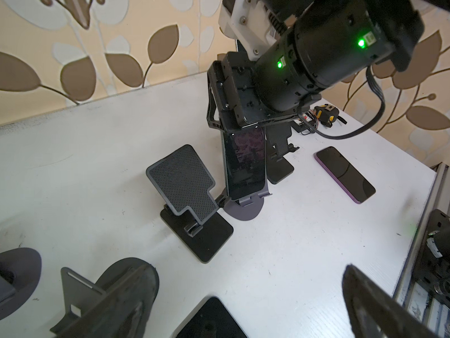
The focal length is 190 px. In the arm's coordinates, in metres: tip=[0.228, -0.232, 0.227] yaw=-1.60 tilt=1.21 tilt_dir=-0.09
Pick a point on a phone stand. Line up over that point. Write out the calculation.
Phone stand: pixel (250, 201)
Spot straight below the gripper: (220, 324)
Error right in the picture ≈ 0.032 m
Error up in the picture ≈ 0.148 m
Picture right, in the arm's axes = (cos(yaw), sin(yaw)) = (cos(-1.60), sin(-1.60)) = (-0.029, -1.000)
Picture up, in the arm's axes = (-sin(yaw), cos(yaw)) = (1.000, -0.029)
Move = error right * picture right + error up * picture up = 0.032 * (-0.029, -1.000) + 0.148 * (1.000, -0.029) = (0.147, -0.036) m
New position = tip + move = (0.228, -0.232) + (0.147, -0.036) = (0.375, -0.268) m
Distance to move = sqrt(0.147^2 + (-0.036)^2) = 0.151 m
Already lined up (within 0.02 m)? 0.151 >= 0.02, so no
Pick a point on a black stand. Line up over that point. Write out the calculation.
Black stand: pixel (184, 181)
Spot straight below the gripper: (220, 324)
Error right in the picture ≈ -0.066 m
Error up in the picture ≈ 0.131 m
Picture right, in the arm's axes = (cos(yaw), sin(yaw)) = (cos(-1.60), sin(-1.60)) = (-0.029, -1.000)
Picture up, in the arm's axes = (-sin(yaw), cos(yaw)) = (1.000, -0.029)
Move = error right * picture right + error up * picture up = -0.066 * (-0.029, -1.000) + 0.131 * (1.000, -0.029) = (0.133, 0.062) m
New position = tip + move = (0.228, -0.232) + (0.133, 0.062) = (0.361, -0.170) m
Distance to move = sqrt(0.133^2 + 0.062^2) = 0.147 m
Already lined up (within 0.02 m)? 0.147 >= 0.02, so no
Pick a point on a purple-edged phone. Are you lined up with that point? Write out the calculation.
Purple-edged phone: pixel (344, 175)
Spot straight below the gripper: (220, 324)
Error right in the picture ≈ 0.268 m
Error up in the picture ≈ 0.262 m
Picture right, in the arm's axes = (cos(yaw), sin(yaw)) = (cos(-1.60), sin(-1.60)) = (-0.029, -1.000)
Picture up, in the arm's axes = (-sin(yaw), cos(yaw)) = (1.000, -0.029)
Move = error right * picture right + error up * picture up = 0.268 * (-0.029, -1.000) + 0.262 * (1.000, -0.029) = (0.254, -0.276) m
New position = tip + move = (0.228, -0.232) + (0.254, -0.276) = (0.482, -0.508) m
Distance to move = sqrt(0.254^2 + (-0.276)^2) = 0.375 m
Lined up (within 0.02 m)? 0.375 >= 0.02, so no
